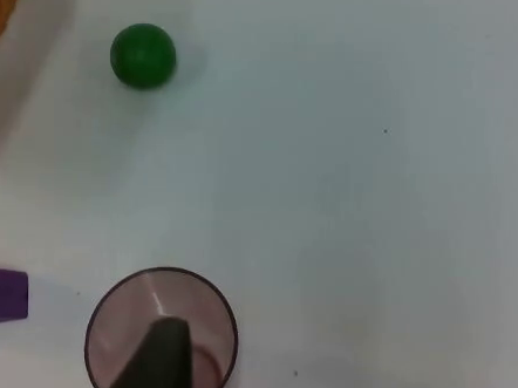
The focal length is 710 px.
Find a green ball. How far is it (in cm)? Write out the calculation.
Location: (143, 52)
Opposite edges: (110, 56), (175, 56)
Apparent span = 175 - 110 = 65 px
Real span: about 4.3 cm
Depth = focal length * real span / apparent span = 710 * 4.3 / 65 = 47.0 cm
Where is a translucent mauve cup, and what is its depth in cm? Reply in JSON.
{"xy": [150, 294], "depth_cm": 35.1}
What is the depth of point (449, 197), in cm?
45.0
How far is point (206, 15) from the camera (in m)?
0.528
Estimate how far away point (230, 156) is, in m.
0.472
